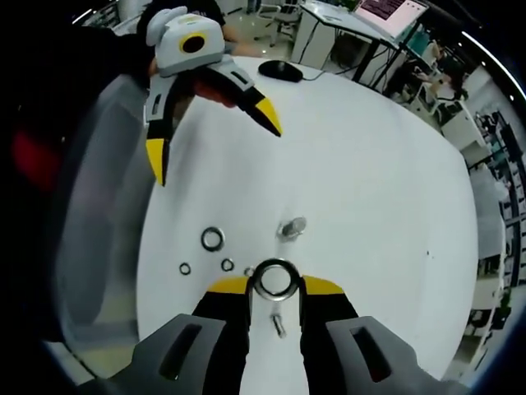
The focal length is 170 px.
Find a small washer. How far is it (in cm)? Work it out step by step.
Pixel: (212, 230)
Opposite edges: (212, 226), (212, 251)
Size in pixels = 251 - 226 = 25 px
True size ~ 3.6 cm
Distance = focal length * true size / size in pixels = 170 * 3.6 / 25 = 24.5 cm
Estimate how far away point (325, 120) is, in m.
0.322
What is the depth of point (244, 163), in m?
0.275
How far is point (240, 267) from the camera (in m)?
0.231
